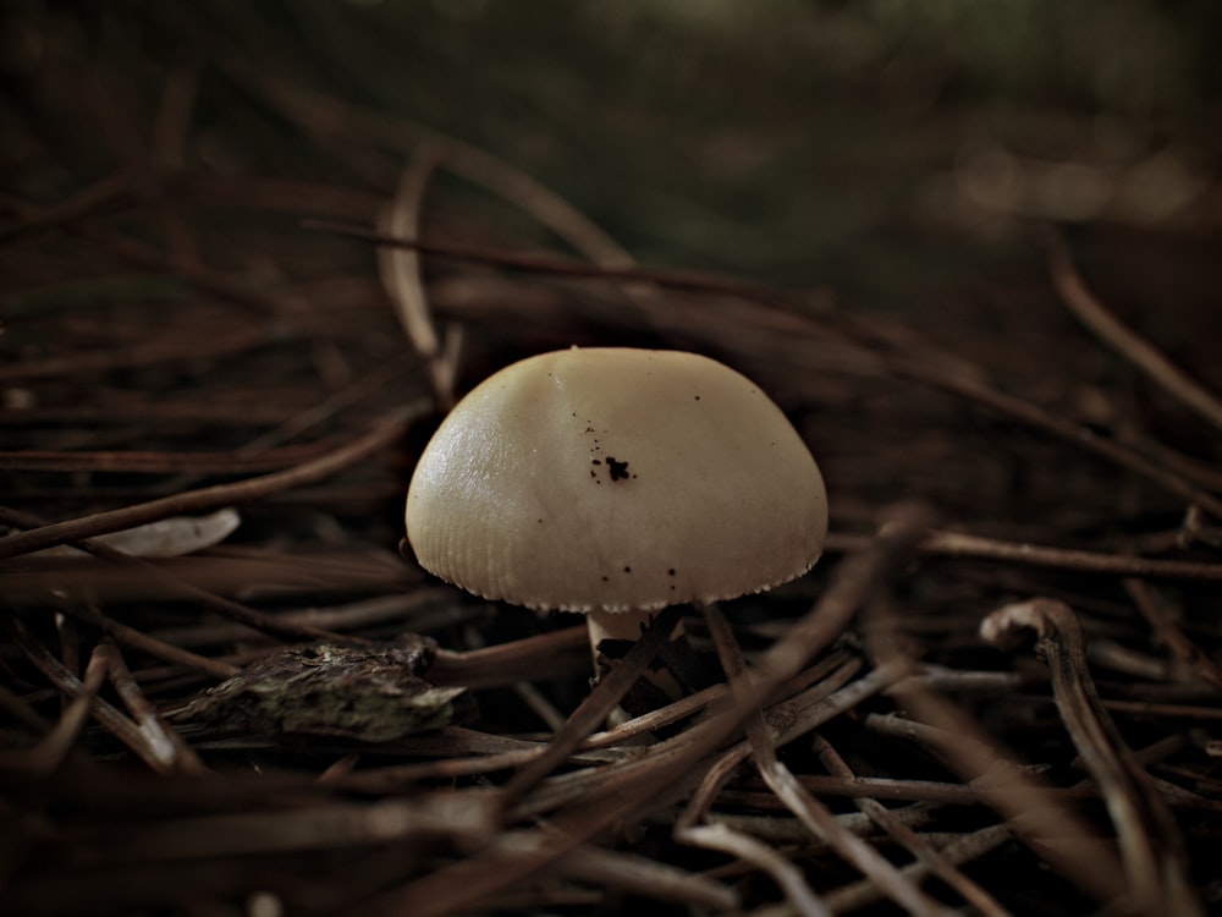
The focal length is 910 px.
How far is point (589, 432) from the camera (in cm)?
7.8
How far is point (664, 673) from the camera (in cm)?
9.1
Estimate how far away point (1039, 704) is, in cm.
9.1
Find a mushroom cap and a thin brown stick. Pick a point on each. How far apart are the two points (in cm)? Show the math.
Mushroom cap: at (615, 483), depth ≈ 7.6 cm
Thin brown stick: at (1000, 774), depth ≈ 7.7 cm
Offset in the image plane ≈ 4.1 cm
Depth offset = 7.7 - 7.6 = 0.1 cm
Distance = √(offset in the image plane² + depth offset²) = √(4.1² + 0.1²) = 4.1 cm
